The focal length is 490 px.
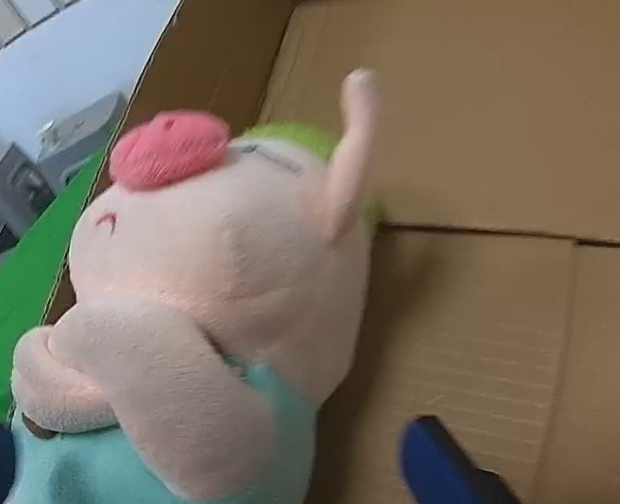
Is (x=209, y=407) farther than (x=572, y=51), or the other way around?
(x=572, y=51)

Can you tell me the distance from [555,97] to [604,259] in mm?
68

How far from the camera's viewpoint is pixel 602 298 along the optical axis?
135mm

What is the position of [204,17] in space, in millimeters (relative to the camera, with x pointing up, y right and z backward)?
(99, -40, -184)

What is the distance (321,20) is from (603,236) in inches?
6.82

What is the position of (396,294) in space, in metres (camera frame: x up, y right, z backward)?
(-0.014, 0.029, -0.163)

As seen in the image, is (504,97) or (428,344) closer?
(428,344)

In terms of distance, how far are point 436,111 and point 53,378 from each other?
16.6cm

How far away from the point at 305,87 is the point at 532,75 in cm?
10.3

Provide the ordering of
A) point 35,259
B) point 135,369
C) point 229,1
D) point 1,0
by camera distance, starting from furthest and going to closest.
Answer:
1. point 1,0
2. point 35,259
3. point 229,1
4. point 135,369

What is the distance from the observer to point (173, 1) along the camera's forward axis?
1.23 metres

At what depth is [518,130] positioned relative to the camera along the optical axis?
17.0 centimetres

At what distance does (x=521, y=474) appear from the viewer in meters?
0.12

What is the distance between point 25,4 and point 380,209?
1.82m

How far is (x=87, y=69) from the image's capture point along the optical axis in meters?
1.56

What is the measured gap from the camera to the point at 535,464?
122 mm

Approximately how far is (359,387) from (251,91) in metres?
0.13

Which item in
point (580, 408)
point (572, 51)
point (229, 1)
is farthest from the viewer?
point (229, 1)

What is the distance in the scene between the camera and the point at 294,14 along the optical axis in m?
0.25

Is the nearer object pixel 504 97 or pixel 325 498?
pixel 325 498

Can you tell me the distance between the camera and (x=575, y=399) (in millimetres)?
126

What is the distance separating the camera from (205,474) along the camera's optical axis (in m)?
0.10

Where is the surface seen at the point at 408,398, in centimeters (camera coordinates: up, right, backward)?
(-4.5, 3.2, -14.6)
